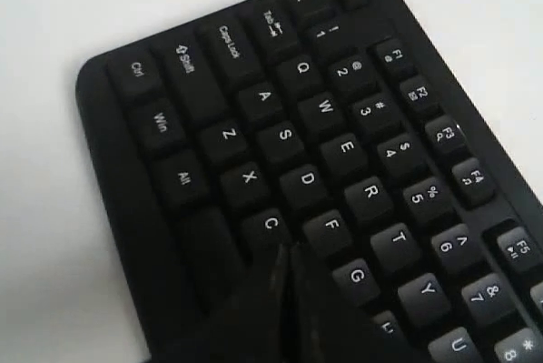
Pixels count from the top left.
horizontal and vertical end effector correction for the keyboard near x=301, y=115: 0.7 cm to the right / 3.5 cm up.
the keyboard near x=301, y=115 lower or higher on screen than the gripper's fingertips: Higher.
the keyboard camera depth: 17.2 cm.
